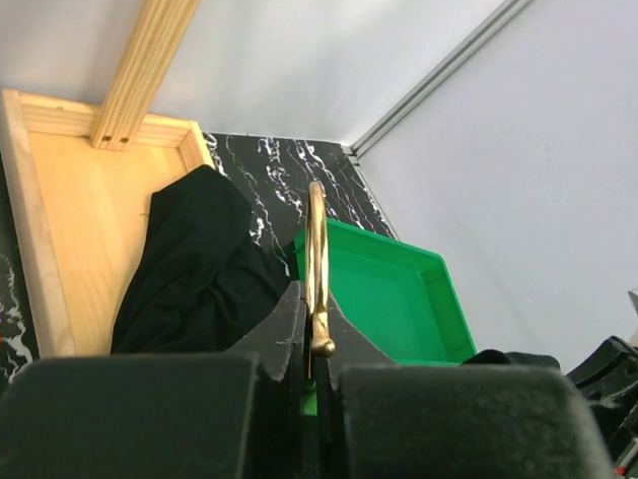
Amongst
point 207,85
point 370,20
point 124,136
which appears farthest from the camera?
point 370,20

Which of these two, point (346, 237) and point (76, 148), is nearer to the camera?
point (76, 148)

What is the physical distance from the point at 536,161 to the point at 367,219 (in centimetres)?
35.4

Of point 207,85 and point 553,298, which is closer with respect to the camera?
point 207,85

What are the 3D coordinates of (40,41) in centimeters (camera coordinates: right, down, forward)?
(-29.1, -20.7, 40.8)

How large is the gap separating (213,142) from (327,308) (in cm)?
61.9

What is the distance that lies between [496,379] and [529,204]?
871mm

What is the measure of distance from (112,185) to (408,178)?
66.8 centimetres

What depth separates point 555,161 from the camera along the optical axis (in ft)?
2.487

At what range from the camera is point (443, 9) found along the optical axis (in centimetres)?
68.9

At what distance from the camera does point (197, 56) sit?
521mm

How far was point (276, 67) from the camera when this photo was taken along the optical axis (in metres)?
0.616

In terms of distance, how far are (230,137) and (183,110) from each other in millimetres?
121

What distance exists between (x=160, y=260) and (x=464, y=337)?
0.588m

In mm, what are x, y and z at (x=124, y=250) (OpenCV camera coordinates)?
(-234, 13, 472)

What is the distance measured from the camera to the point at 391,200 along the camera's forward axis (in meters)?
0.998

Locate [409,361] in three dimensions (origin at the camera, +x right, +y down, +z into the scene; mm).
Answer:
(159, 215, 692)

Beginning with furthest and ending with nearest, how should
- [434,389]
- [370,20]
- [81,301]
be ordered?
[370,20], [81,301], [434,389]

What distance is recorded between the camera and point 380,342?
683 millimetres

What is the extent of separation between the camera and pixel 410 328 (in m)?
0.756

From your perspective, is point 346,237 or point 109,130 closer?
point 109,130

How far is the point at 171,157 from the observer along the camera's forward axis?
23.35 inches

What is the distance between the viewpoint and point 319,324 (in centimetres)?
10.0
